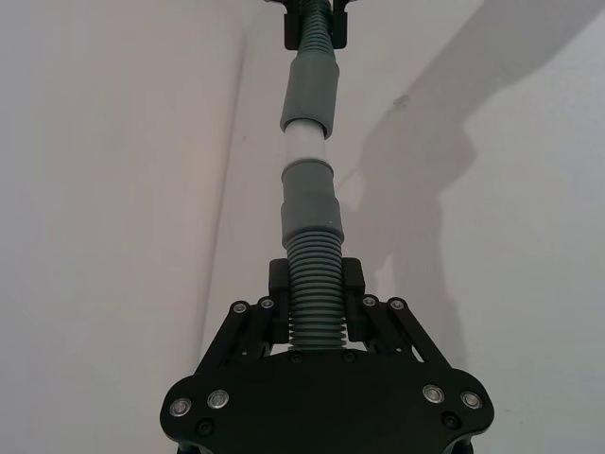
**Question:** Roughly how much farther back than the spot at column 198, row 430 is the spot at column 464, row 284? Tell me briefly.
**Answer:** Around 14.8 cm, I think.

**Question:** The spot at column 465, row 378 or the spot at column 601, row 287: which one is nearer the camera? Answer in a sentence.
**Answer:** It looks like the spot at column 465, row 378 is nearer.

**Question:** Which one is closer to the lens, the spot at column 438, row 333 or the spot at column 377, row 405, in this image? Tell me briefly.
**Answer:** The spot at column 377, row 405.

